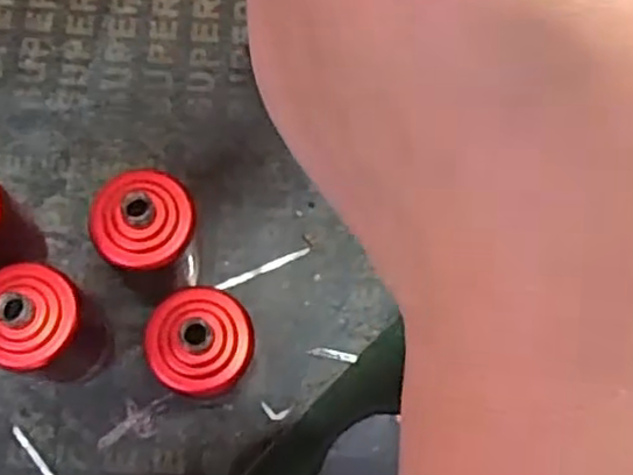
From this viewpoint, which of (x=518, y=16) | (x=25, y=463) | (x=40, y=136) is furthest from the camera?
(x=40, y=136)

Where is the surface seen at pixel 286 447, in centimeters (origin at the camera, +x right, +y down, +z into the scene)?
(-2.8, 19.6, 70.5)

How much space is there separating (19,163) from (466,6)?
730 mm

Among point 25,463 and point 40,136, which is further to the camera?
point 40,136

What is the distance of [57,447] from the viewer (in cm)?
68.7

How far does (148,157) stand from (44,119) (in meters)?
0.115

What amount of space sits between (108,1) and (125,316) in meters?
0.350

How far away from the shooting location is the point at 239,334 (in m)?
0.563

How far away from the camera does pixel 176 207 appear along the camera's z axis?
583 millimetres

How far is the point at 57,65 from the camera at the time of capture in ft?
2.587

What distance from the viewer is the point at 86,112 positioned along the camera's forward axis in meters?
0.779

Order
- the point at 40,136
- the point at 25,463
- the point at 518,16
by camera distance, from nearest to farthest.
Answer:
1. the point at 518,16
2. the point at 25,463
3. the point at 40,136

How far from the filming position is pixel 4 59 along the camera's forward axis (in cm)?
78.6

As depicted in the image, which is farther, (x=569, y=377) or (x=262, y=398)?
(x=262, y=398)

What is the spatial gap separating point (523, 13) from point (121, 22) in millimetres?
773

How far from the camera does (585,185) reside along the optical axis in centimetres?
11.7

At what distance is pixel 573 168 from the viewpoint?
11.6 cm

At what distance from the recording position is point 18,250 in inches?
28.71

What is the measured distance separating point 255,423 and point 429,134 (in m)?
0.624

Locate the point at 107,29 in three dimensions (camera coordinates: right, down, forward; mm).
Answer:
(-226, -224, 808)

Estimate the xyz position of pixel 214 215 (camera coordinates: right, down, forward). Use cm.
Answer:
(-10.3, -2.2, 76.1)

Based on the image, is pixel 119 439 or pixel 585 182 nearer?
pixel 585 182

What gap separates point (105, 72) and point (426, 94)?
2.409 feet
